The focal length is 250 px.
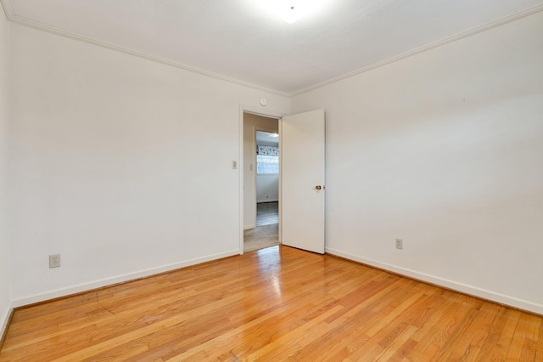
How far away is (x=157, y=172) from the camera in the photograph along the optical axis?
9.05 ft

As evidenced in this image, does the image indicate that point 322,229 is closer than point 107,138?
No

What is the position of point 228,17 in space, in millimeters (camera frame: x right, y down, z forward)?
(-356, -1355, 2043)

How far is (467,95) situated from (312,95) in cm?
195

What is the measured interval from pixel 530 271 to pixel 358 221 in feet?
5.08

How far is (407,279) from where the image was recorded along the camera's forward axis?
2670mm

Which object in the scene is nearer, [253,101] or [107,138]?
[107,138]

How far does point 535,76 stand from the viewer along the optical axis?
6.48 ft

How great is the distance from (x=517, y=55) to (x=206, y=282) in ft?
11.5

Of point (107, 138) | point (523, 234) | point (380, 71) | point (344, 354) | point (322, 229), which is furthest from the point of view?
point (322, 229)

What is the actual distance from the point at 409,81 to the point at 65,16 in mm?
3271

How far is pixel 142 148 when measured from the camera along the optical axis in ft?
8.73

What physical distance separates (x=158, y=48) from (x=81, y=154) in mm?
1298

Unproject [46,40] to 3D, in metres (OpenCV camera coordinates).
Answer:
(-1.99, -1.24, 2.17)

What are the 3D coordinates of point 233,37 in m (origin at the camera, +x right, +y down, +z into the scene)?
(-0.36, -1.36, 2.35)

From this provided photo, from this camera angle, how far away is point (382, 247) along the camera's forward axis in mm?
2939

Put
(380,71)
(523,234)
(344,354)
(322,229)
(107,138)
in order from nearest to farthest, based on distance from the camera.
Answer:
(344,354)
(523,234)
(107,138)
(380,71)
(322,229)

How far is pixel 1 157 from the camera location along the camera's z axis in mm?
1842

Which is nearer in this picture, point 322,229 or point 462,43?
point 462,43

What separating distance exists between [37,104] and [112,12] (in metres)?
1.03

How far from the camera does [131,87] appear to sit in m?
2.59

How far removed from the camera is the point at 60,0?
1840mm

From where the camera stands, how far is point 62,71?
2238 mm
